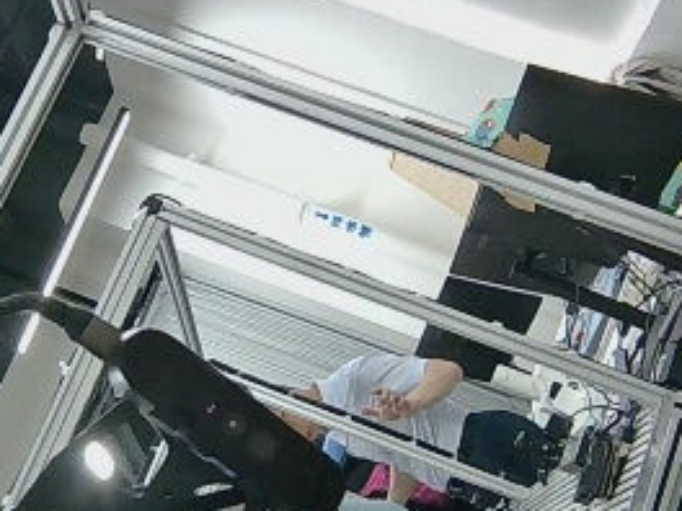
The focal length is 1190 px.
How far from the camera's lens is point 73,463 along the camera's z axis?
365 millimetres

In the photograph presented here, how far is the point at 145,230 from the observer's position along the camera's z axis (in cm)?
201.3

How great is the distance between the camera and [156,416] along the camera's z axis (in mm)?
370

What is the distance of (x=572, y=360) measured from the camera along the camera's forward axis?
1.939 metres

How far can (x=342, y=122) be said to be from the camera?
4.613ft

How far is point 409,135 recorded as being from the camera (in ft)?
4.559

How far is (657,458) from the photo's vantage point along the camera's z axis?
181.1cm

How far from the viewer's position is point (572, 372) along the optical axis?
76.28 inches
